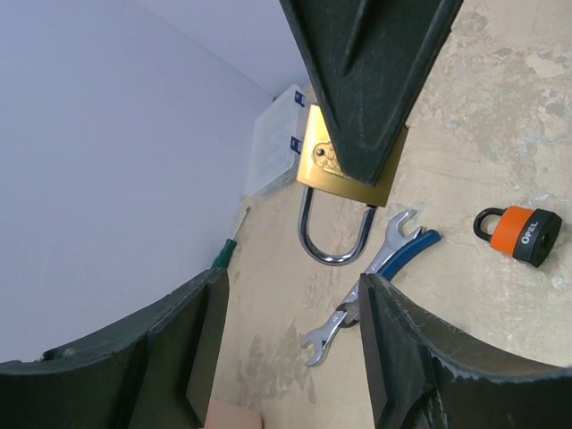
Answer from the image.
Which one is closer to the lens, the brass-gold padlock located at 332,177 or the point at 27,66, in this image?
The brass-gold padlock located at 332,177.
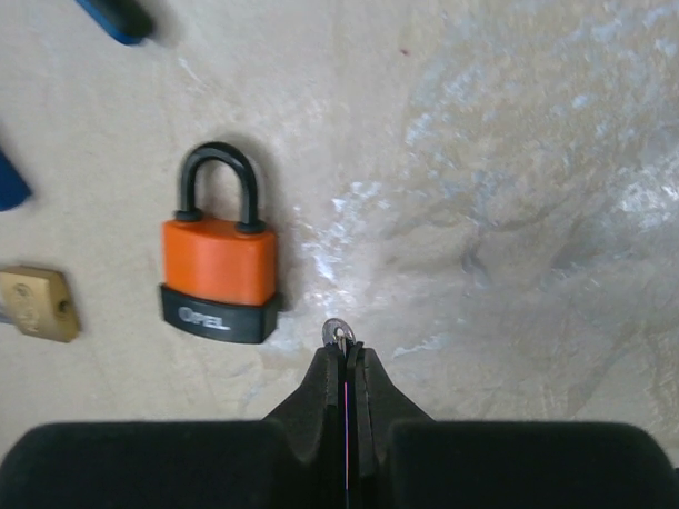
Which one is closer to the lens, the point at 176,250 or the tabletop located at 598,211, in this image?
The tabletop located at 598,211.
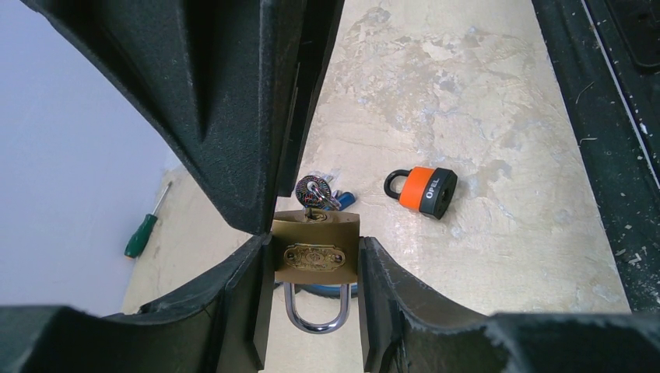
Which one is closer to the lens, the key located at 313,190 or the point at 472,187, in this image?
The key located at 313,190.
